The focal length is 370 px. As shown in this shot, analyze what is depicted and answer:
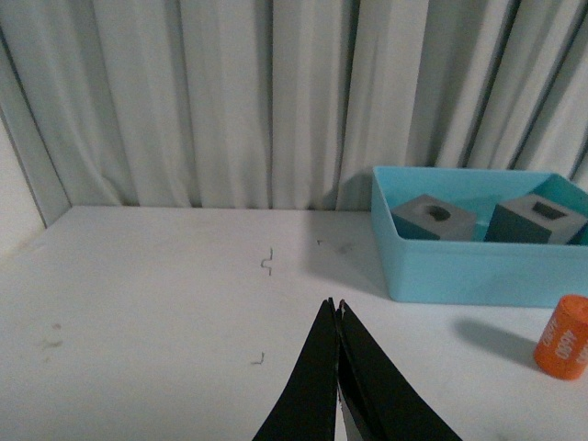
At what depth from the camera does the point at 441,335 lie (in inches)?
17.30

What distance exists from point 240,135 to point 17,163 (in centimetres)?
35.1

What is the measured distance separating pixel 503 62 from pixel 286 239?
1.412 feet

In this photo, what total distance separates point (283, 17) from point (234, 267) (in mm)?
361

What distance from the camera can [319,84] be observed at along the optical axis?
0.560 metres

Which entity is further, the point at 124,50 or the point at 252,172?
the point at 252,172

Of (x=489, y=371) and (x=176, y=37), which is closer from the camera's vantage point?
(x=489, y=371)

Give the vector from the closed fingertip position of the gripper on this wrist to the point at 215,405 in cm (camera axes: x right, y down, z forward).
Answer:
(-8.6, 15.5, 25.7)

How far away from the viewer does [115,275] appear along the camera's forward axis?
0.530 metres

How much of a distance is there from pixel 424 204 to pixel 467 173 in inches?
5.42

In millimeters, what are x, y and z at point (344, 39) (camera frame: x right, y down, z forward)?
(75, -273, 533)

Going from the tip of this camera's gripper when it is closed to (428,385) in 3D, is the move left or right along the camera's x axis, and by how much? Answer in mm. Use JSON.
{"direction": "right", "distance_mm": 132}

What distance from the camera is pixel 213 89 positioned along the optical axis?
0.559 meters

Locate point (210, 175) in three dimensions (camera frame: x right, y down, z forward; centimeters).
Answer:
(-14.6, -8.9, 64.8)

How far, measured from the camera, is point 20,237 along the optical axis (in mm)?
583

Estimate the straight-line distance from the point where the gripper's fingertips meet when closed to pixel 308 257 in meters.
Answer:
0.468

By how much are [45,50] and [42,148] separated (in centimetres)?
16.5

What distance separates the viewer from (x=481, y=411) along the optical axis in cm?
35.6

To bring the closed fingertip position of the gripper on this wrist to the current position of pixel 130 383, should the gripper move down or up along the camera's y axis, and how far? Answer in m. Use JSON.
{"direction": "down", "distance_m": 0.143}

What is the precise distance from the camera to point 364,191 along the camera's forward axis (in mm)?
664

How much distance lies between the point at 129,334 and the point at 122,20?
425mm

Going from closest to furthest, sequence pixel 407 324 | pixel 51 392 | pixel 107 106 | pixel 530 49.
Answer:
pixel 51 392, pixel 407 324, pixel 530 49, pixel 107 106

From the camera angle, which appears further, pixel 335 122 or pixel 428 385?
pixel 335 122

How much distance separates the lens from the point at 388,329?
447 millimetres

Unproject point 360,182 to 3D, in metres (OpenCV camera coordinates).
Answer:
(0.118, -0.078, 0.652)

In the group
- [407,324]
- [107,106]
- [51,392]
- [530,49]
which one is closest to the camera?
[51,392]

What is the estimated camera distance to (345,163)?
630mm
